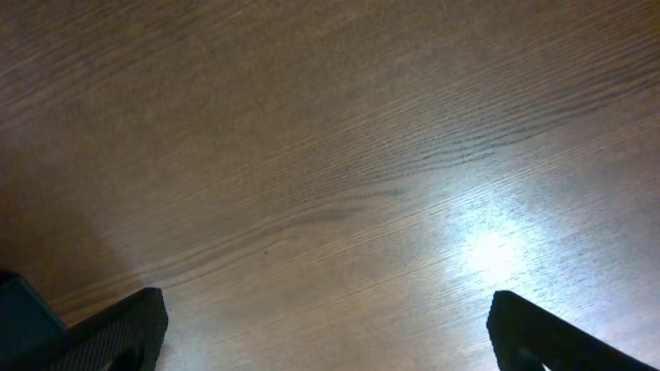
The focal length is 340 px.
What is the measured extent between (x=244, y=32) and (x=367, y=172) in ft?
0.44

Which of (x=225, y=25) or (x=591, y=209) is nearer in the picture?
(x=225, y=25)

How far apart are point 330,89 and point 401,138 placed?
0.217 feet

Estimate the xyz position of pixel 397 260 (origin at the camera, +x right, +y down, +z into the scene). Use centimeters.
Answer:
(6.2, 6.6, 29.2)

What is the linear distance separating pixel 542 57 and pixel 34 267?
441mm

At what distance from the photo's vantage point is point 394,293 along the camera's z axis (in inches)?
11.94

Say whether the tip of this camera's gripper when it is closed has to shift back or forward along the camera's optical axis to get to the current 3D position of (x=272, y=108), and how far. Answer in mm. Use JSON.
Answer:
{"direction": "forward", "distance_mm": 152}

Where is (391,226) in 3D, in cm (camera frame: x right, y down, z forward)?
(5.4, 3.5, 28.2)

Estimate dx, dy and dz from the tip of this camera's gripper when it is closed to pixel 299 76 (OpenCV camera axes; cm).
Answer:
(-2.0, -11.2, 14.6)

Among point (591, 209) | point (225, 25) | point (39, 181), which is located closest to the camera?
point (225, 25)

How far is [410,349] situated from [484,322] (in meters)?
0.07

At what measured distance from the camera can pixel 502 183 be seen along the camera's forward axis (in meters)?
0.27

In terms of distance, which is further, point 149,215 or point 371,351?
point 371,351

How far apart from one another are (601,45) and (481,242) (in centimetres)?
17.2

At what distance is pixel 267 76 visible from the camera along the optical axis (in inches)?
9.46

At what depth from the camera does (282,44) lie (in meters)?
0.23

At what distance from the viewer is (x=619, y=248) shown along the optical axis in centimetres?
29.6

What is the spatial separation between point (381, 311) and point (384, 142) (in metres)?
0.16

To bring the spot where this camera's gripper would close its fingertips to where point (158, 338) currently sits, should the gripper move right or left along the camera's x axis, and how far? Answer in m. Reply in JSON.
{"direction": "left", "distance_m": 0.046}

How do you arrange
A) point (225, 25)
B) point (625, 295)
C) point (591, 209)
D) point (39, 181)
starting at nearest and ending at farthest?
point (225, 25) < point (39, 181) < point (591, 209) < point (625, 295)

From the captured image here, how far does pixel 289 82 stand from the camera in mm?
242

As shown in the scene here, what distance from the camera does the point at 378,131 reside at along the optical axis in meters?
0.26

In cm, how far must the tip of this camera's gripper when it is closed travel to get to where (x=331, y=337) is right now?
24.8

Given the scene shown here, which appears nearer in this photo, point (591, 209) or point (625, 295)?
point (591, 209)

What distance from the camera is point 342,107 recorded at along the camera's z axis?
249 mm

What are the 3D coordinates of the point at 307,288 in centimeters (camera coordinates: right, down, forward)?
(-1.7, 9.2, 29.8)

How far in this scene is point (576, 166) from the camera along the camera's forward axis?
10.62 inches
